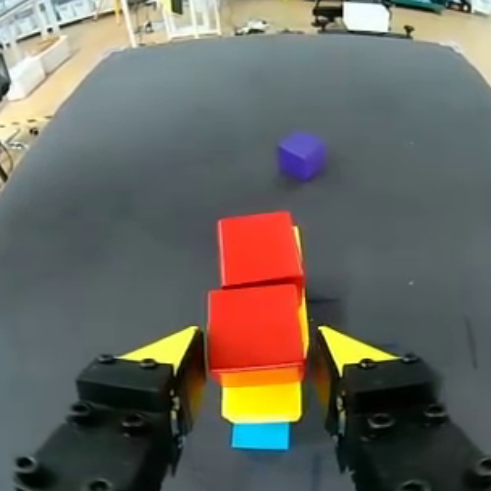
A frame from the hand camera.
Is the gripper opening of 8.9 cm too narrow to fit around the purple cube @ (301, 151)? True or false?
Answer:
false
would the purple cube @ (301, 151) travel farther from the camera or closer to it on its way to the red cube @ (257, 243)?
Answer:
closer
